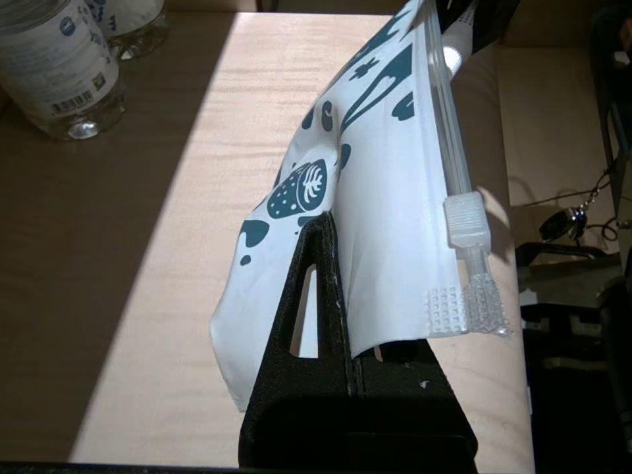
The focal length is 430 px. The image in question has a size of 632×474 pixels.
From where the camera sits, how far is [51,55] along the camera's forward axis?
23.4 cm

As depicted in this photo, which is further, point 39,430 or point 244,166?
point 244,166

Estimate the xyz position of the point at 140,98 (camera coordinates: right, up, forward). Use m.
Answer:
(-0.129, 0.101, 0.308)

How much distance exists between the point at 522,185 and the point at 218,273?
115.7cm

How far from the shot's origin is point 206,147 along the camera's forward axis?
0.281 m

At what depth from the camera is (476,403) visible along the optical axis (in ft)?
0.645

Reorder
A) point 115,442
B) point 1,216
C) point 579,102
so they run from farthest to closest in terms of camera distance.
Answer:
point 579,102 → point 1,216 → point 115,442

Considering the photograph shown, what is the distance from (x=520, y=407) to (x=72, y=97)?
0.994 ft

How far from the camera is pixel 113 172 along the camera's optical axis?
0.898ft

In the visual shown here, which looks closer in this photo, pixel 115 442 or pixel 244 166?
pixel 115 442

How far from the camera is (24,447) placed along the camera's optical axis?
7.43 inches

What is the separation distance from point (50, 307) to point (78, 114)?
126 mm

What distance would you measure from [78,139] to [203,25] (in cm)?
14.2

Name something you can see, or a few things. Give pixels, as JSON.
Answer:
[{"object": "bag", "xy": [395, 197]}, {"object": "clear zip slider", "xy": [465, 221]}]

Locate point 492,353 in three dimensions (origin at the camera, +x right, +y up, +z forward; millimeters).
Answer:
(85, -56, 210)

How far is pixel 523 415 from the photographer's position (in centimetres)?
20.1

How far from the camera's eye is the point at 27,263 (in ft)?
0.791

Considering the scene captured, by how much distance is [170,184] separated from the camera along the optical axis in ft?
0.872
